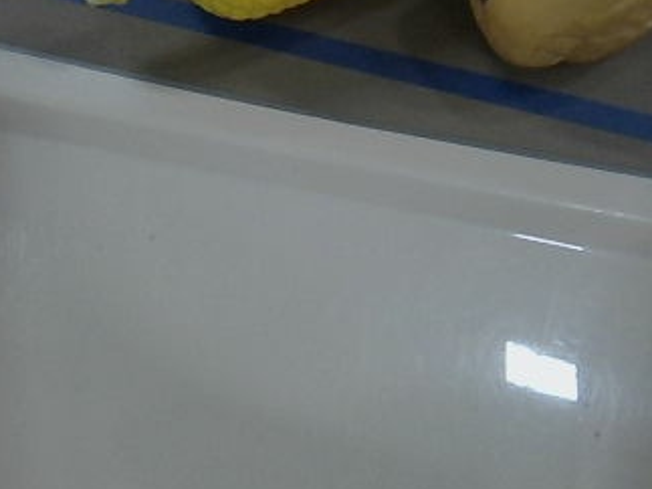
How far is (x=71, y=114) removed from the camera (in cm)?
25.4

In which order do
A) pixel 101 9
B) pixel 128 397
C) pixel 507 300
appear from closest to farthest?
pixel 128 397 → pixel 507 300 → pixel 101 9

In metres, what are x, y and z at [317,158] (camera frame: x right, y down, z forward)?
(-0.002, -0.024, 0.260)

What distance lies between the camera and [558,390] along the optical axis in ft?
0.779

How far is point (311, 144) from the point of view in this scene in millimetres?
262

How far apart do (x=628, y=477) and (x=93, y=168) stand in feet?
0.513

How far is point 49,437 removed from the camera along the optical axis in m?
0.213

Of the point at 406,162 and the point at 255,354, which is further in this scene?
the point at 406,162

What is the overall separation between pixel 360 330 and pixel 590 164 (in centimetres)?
8.8

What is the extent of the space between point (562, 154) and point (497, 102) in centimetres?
2.4

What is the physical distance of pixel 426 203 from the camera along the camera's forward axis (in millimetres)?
258

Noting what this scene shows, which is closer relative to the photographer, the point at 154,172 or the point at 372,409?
the point at 372,409

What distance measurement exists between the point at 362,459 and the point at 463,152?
0.095m

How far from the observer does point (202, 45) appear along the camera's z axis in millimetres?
275

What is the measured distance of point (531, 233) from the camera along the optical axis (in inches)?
10.17

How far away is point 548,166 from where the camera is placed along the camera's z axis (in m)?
0.270

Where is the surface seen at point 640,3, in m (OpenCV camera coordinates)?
(0.084, -0.064, 0.260)

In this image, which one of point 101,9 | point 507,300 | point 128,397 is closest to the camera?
point 128,397

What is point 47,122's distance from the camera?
25.3cm

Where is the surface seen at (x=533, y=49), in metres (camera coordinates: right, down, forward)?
(0.057, -0.054, 0.266)

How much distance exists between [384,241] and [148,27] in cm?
9.6

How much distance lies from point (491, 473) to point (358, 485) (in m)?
0.032

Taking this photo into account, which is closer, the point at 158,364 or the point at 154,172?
the point at 158,364
